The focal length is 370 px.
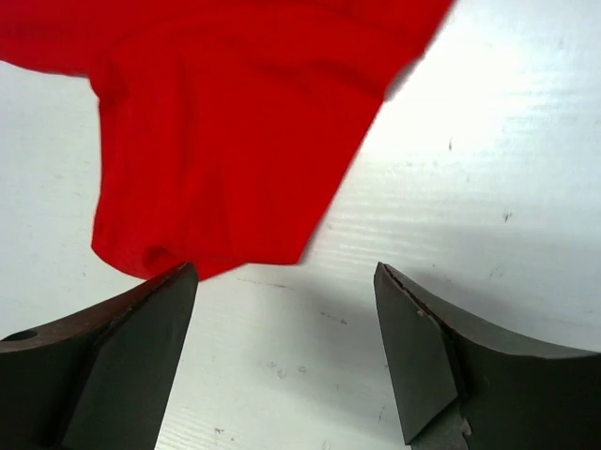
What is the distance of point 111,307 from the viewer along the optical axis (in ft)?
0.310

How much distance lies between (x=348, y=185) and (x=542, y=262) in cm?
9.7

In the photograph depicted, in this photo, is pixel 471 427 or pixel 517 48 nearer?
pixel 471 427

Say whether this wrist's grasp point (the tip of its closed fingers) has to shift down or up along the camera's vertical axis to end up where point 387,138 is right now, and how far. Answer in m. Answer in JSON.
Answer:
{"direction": "up", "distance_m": 0.063}

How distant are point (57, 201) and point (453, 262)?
0.291 meters

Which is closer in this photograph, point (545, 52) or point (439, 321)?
point (439, 321)

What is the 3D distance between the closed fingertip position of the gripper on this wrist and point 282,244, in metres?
0.063

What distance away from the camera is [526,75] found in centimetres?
15.6

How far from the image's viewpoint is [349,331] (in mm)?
205

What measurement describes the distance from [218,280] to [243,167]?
75 mm

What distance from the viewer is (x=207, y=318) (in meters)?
0.245

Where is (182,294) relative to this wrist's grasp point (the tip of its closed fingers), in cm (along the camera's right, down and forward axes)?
(-3.6, 0.6, -1.9)

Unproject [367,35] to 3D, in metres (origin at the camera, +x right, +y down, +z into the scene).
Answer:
(0.032, -0.095, 0.176)

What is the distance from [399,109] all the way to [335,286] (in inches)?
3.87

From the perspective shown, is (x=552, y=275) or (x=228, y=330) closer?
(x=552, y=275)

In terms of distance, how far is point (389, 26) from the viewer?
6.79 inches

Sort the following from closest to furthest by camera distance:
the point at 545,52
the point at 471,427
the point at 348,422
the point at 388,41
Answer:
the point at 471,427
the point at 545,52
the point at 388,41
the point at 348,422

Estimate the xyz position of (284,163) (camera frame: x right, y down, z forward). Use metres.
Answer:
(-0.009, -0.037, 0.206)

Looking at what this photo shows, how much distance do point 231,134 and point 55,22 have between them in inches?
6.41

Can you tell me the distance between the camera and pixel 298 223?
0.207 meters

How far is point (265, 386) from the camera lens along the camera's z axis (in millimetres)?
234

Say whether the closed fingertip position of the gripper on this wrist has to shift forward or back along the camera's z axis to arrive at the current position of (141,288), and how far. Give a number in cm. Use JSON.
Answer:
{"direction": "back", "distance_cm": 3.9}

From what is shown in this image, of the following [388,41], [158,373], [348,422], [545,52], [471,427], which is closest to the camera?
[471,427]

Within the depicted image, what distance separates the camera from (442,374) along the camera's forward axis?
0.262ft

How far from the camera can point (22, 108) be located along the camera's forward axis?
0.289 meters

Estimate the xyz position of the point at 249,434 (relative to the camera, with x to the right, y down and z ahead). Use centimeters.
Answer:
(-3.4, 13.7, 24.4)

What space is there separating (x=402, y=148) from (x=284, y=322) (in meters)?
0.121
